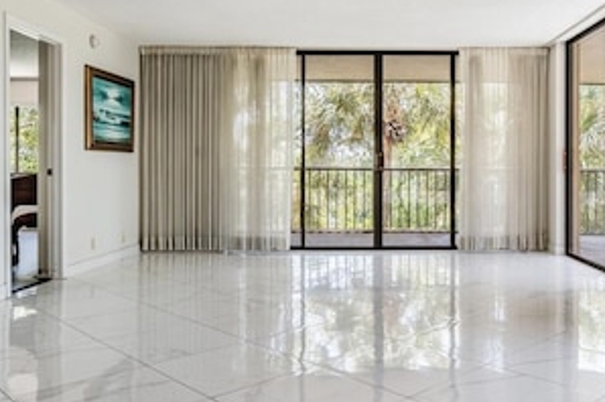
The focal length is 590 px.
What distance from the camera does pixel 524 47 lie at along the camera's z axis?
648 centimetres

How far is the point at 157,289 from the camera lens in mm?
4980

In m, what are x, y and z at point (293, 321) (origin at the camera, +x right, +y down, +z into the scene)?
(-0.04, 0.75, 3.83)

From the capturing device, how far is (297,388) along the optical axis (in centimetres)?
266

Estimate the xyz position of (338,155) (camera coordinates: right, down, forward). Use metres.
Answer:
(0.48, -0.59, 7.55)

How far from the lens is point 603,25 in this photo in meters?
5.22

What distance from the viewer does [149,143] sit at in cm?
711

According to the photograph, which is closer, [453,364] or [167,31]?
[453,364]

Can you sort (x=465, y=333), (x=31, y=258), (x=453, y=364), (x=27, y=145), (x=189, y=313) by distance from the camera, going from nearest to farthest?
(x=453, y=364) → (x=465, y=333) → (x=189, y=313) → (x=31, y=258) → (x=27, y=145)

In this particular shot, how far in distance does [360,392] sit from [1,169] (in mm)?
3357

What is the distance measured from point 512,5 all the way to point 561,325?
2780 mm

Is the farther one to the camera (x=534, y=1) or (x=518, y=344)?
(x=534, y=1)

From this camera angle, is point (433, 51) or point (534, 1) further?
point (433, 51)

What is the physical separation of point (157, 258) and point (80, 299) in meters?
1.92

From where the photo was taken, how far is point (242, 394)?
263 centimetres

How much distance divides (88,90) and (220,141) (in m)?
1.58

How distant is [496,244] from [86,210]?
4305 mm

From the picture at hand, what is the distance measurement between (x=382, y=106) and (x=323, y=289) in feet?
9.32

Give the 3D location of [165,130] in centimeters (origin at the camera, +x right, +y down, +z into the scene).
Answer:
(-154, -83, 709)

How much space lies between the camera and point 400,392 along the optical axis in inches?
101

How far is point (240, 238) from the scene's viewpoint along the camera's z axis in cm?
696

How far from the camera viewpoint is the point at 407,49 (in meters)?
6.76

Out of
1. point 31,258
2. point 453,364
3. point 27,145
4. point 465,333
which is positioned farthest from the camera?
point 27,145
